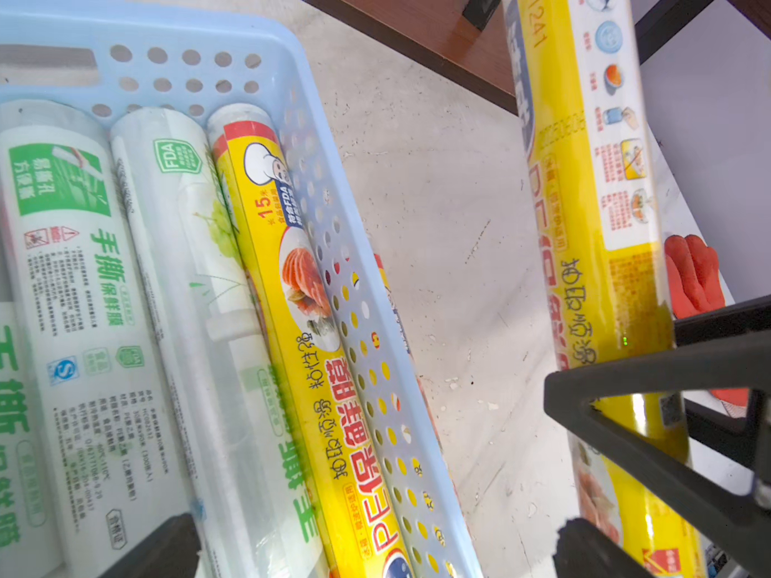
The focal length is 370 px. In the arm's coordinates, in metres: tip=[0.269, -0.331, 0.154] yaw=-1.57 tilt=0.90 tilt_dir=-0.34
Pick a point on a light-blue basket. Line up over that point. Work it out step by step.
Light-blue basket: at (133, 56)
Where the gripper would land: (307, 510)
Offset right in the image: about -0.102 m
Offset up in the image: about 0.186 m
Image right, in the arm's axes = (cos(yaw), sin(yaw)) = (cos(-1.57), sin(-1.57)) = (0.001, -1.000)
Image up, in the arm's axes = (-sin(yaw), cos(yaw)) = (1.000, 0.001)
Move = offset right * image right + offset up * image up = -0.102 * (0.001, -1.000) + 0.186 * (1.000, 0.001) = (0.186, 0.102) m
New position = tip + move = (0.269, -0.331) + (0.186, 0.102) = (0.455, -0.229) m
Distance to move = sqrt(0.186^2 + 0.102^2) = 0.212 m
Lined up before moving (within 0.02 m)? 0.212 >= 0.02, so no
